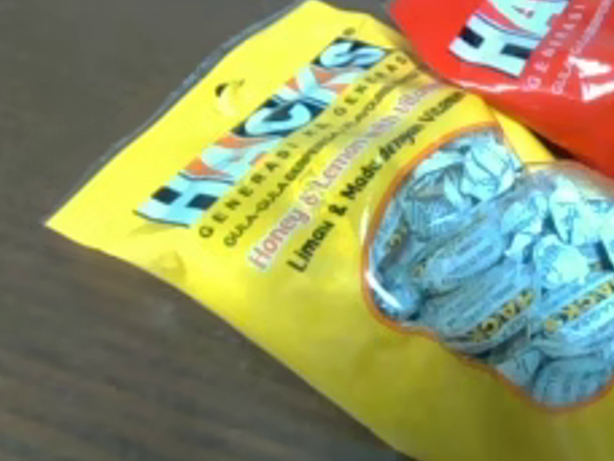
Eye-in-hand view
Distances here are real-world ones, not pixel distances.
**Question:** Can you measure the spot at <572, 327> to the spot at <515, 443>?
**Answer:** Just about 1.1 inches.

**Question:** Does the spot at <537, 68> or the spot at <515, 443> sit farther from the camera?
**Answer:** The spot at <537, 68> is further away.

**Question:** Find the depth of the spot at <469, 144>.
**Answer:** Close to 8.1 inches.

**Question:** In the actual world, the spot at <558, 367> is how far from the spot at <192, 111>?
**Answer:** They're about 4.8 inches apart.

**Question:** Tell me the distance from the viewpoint to the spot at <187, 324>.
**Answer:** About 8.6 inches from the camera.

**Question:** Can you tell if the spot at <558, 367> is closer to the camera than the spot at <192, 111>?
**Answer:** Yep

**Question:** Tell me the distance from the camera to the spot at <572, 327>.
**Answer:** The camera is 7.2 inches from the spot at <572, 327>.

**Question:** what's the real distance the spot at <537, 68> to the spot at <469, 144>
**Answer:** About 1.7 inches.

